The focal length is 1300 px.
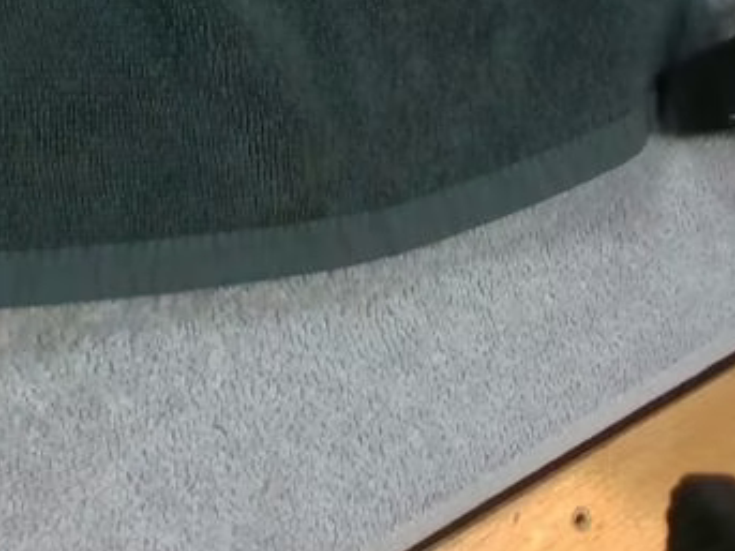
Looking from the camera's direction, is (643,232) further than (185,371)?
Yes

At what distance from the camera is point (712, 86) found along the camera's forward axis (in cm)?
40.3

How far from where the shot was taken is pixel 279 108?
350 millimetres

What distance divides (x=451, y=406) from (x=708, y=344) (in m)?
0.10

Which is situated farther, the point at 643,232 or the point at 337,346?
the point at 643,232

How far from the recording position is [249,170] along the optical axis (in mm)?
344

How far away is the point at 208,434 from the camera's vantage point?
33.3cm

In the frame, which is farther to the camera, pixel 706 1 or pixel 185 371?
pixel 706 1

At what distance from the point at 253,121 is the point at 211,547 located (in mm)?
111

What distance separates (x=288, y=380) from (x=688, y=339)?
0.14 meters

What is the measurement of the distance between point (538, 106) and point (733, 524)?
1.020ft

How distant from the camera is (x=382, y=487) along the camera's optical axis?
358mm

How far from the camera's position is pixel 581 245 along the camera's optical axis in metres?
0.40

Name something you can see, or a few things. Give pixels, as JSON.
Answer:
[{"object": "wood strip", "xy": [676, 470]}]

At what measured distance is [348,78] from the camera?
362 millimetres

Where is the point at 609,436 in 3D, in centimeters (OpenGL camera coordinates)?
(7.2, -4.8, -39.8)

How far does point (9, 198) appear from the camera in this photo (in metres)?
0.31

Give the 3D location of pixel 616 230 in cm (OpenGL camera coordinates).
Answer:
(7.6, 1.4, -40.8)
